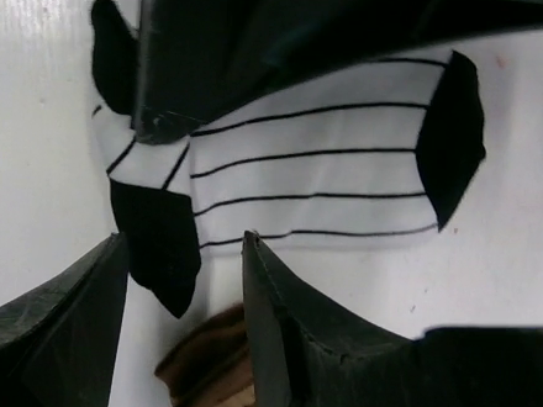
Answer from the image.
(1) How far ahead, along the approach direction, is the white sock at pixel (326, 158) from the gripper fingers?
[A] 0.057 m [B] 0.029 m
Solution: A
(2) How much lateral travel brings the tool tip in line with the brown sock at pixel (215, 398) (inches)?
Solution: Right by 0.5 in
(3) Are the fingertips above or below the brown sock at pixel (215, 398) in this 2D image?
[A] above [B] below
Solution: A
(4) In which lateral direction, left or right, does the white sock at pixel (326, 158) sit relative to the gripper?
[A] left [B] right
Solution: B
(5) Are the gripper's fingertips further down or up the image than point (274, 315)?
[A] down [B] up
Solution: B
